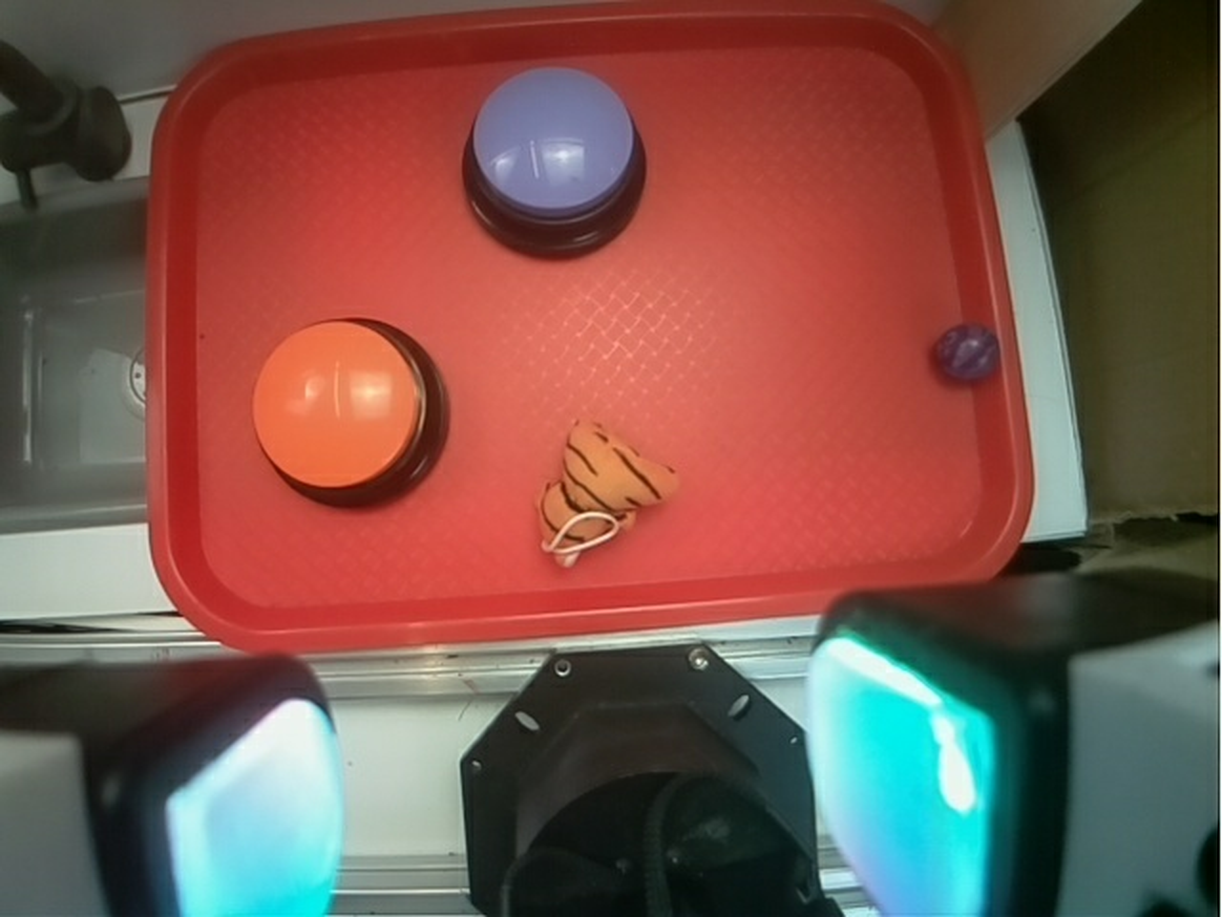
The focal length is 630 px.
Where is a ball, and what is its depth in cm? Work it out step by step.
Position in the image: (965, 352)
Edge pixels: (932, 354), (999, 354)
Apparent span = 999 − 932 = 67 px
True span ≈ 3.3 cm
Distance = focal length × true span / apparent span = 630 × 3.3 / 67 = 31.0 cm
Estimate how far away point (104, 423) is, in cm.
33.8
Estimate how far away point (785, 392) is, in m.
0.34
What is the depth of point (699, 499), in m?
0.33
